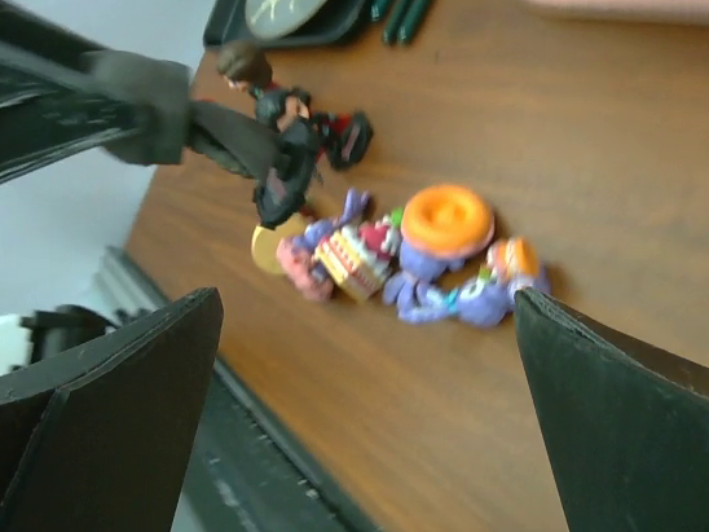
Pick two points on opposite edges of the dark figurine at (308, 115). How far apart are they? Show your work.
Actual size ≈ 9.8 cm
Opposite edges: (269, 90), (365, 152)
Apparent size = √((365 - 269)² + (152 - 90)²) = 114 px
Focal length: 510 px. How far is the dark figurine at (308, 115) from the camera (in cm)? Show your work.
Distance from the camera = focal length · actual size / apparent size = 510 · 9.8 / 114 = 43.8 cm
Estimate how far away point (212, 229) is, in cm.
60.5
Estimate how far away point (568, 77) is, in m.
0.338
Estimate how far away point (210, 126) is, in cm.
22.2
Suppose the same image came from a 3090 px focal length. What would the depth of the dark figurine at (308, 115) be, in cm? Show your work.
Distance from the camera = focal length · actual size / apparent size = 3090 · 9.8 / 114 = 265.6 cm
